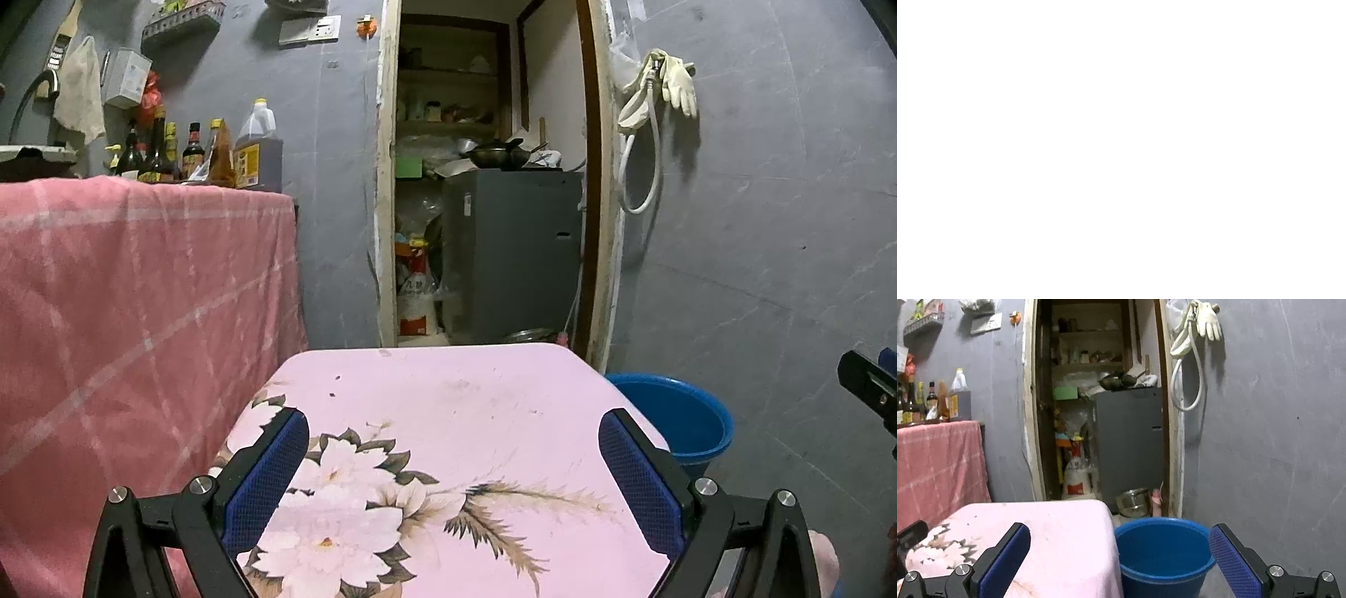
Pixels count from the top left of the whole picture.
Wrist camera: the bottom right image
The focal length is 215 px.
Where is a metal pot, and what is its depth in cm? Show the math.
Pixel: (1134, 501)
Opposite edges: (1117, 506), (1150, 501)
Span in pixels = √((1150 - 1117)² + (506 - 501)²) = 33 px
Physical span ≈ 19.6 cm
Distance = focal length × physical span / span in pixels = 215 × 19.6 / 33 = 127.7 cm
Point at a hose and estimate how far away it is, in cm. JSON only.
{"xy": [1199, 368], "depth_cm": 85.6}
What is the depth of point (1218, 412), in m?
0.874
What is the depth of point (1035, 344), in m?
0.899
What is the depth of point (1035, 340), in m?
0.890
